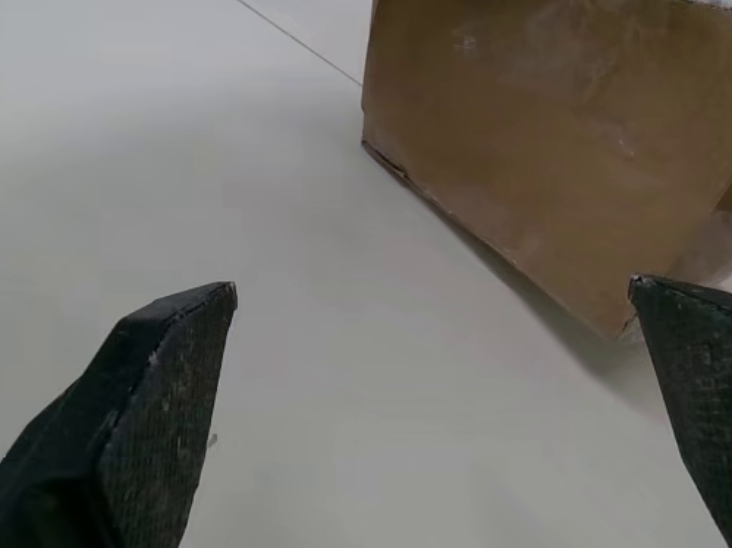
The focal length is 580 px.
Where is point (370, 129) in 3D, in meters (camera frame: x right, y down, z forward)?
(0.003, -0.085, 0.340)

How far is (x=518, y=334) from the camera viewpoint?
0.272m

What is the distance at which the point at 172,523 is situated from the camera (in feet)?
0.248

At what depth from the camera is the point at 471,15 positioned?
26.9cm

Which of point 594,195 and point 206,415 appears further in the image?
point 594,195

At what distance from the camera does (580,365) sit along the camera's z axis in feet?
0.870

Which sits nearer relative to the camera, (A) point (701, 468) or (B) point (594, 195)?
(A) point (701, 468)

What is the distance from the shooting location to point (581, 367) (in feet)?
0.868

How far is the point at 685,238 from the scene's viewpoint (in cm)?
22.6

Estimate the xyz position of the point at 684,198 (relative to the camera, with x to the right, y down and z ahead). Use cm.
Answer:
(12.4, -2.9, 22.2)

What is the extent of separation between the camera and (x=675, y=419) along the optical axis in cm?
8.9

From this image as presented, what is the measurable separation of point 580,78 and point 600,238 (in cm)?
6.8

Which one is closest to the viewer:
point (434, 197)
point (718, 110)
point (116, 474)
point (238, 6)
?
point (116, 474)

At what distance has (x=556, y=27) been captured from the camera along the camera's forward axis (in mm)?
241

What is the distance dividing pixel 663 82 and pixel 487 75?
8.1 centimetres

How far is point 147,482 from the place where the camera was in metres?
0.068

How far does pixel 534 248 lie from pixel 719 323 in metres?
0.202

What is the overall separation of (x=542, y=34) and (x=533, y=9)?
0.039 ft

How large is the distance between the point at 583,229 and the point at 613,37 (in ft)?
0.262

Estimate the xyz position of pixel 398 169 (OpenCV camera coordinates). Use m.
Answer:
(0.019, -0.062, 0.339)

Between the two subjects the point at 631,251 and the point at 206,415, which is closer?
the point at 206,415

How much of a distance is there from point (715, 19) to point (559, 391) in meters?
0.156

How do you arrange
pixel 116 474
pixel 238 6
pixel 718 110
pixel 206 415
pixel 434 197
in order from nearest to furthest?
pixel 116 474 < pixel 206 415 < pixel 718 110 < pixel 434 197 < pixel 238 6
